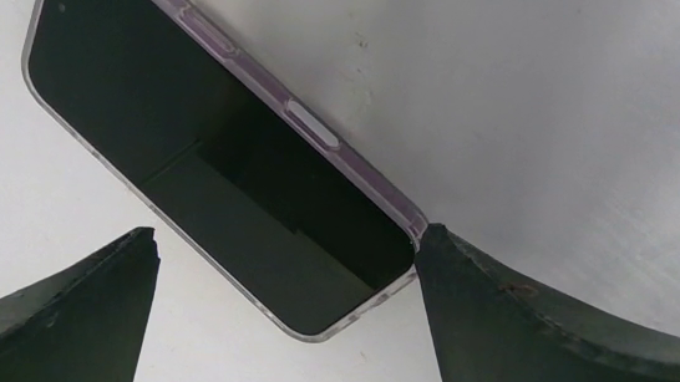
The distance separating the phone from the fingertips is 4 centimetres.
